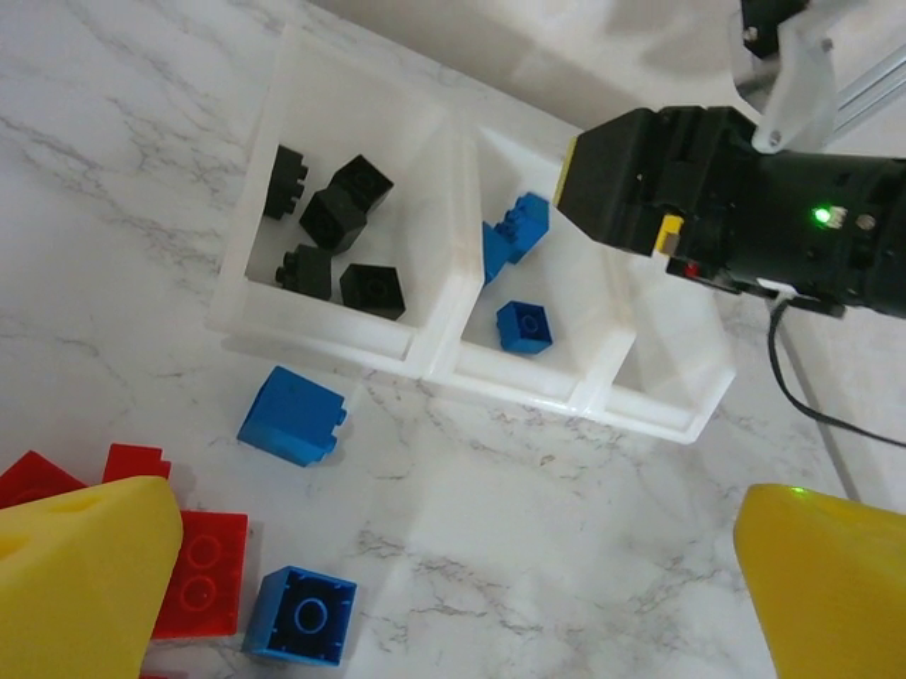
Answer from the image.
The red lego at pixel (200, 607): how far in front of the fingers, along the direction the hand points? A rough figure will do. 7cm.
In gripper-forward terms, how far away is the blue lego at pixel (303, 607) from the tips? A rough figure will do. 7cm.
Quick one: is the blue lego at pixel (303, 607) leftward of the tool tip? Yep.
The blue brick at pixel (524, 326) right of the gripper? Yep.
If the hand keeps moving straight where it points, how far until the fingertips are level with the blue brick at pixel (524, 326)? A rough figure will do. 28cm.
what's the in-plane offset to the red lego at pixel (200, 607) from the tool tip's line
A rough figure will do. Left 10cm; down 13cm.
